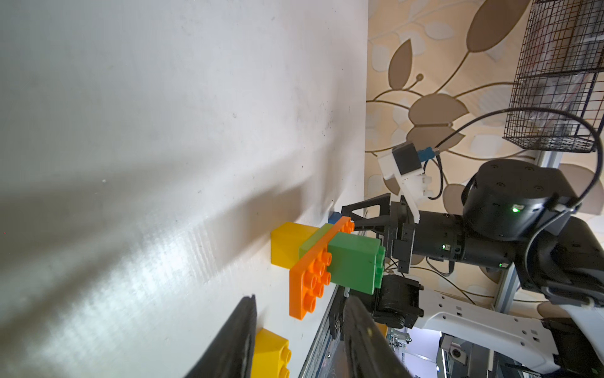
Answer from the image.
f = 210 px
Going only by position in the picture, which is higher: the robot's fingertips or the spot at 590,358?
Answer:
The robot's fingertips.
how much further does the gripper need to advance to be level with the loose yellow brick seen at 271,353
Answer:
Approx. 0.04 m.
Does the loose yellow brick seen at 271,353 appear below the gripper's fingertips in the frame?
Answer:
Yes.
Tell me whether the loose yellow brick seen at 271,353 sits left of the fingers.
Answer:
Yes.
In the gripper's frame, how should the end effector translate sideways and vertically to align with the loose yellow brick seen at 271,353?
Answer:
0.02 m left and 0.10 m down.
